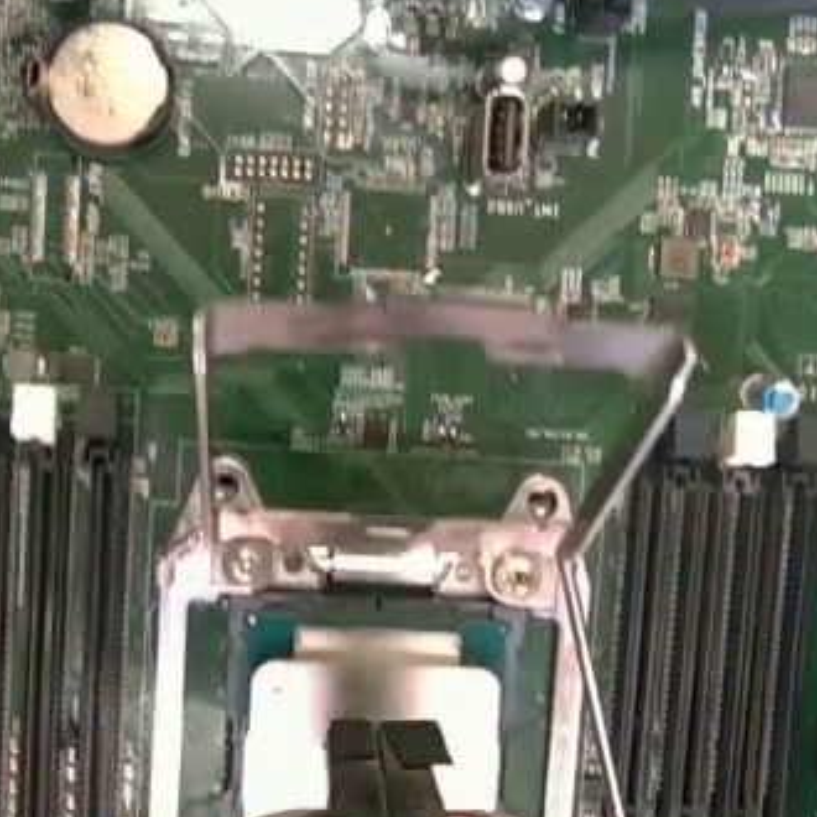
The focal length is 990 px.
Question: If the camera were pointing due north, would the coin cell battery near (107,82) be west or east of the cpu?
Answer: west

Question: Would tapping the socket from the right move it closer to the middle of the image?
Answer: no

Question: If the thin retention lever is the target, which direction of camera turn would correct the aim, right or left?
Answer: right

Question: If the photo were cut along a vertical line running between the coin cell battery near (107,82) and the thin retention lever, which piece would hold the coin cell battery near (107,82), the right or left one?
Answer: left

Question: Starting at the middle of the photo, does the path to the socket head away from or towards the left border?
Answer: towards

